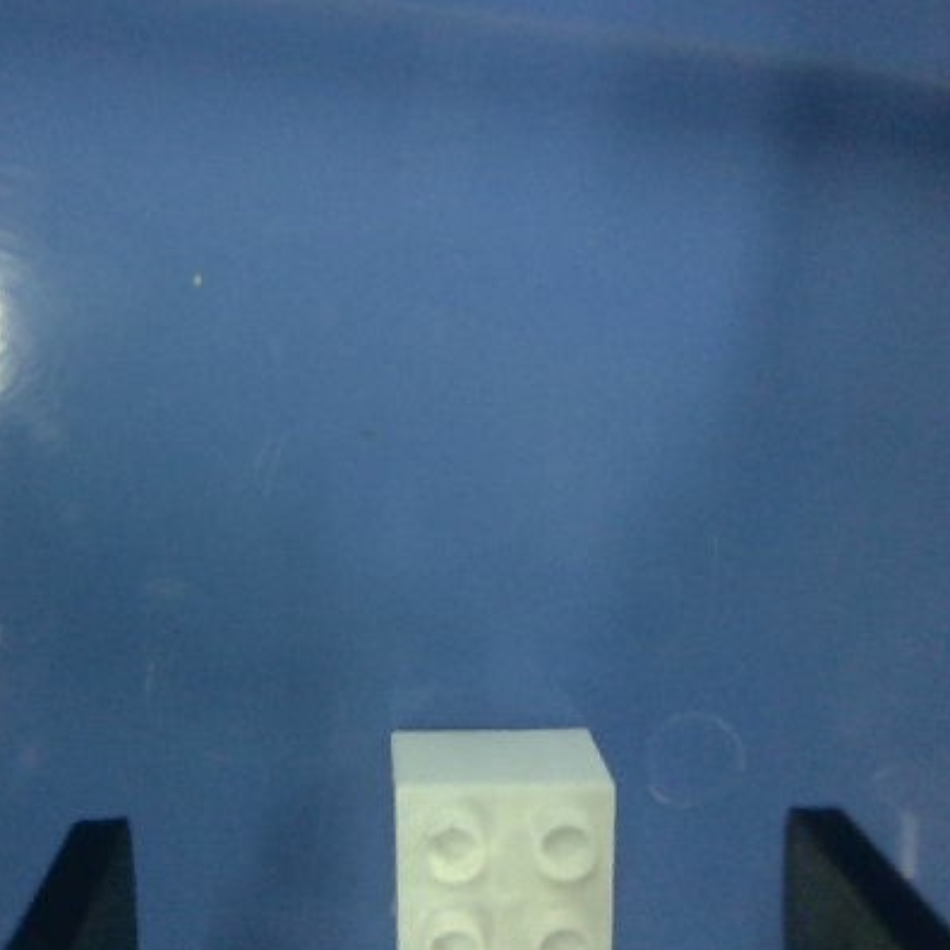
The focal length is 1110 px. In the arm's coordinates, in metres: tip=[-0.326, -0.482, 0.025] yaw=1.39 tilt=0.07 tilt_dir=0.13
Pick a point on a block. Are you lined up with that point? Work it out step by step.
Block: at (504, 812)
Spot straight below the gripper: (449, 842)
Offset right in the image ≈ 0.008 m
Offset up in the image ≈ 0.004 m
Image right, in the arm's axes = (cos(yaw), sin(yaw)) = (cos(1.39), sin(1.39)) = (0.180, 0.984)
Image up, in the arm's axes = (-sin(yaw), cos(yaw)) = (-0.984, 0.180)
Move = offset right × image right + offset up × image up = 0.008 × (0.180, 0.984) + 0.004 × (-0.984, 0.180) = (-0.002, 0.009) m
Goal = tip + move = (-0.326, -0.482) + (-0.002, 0.009) = (-0.328, -0.473) m
Length of the move = √((-0.002)² + 0.009²) = 0.009 m
Lined up (within 0.02 m)? 0.009 < 0.02, so yes
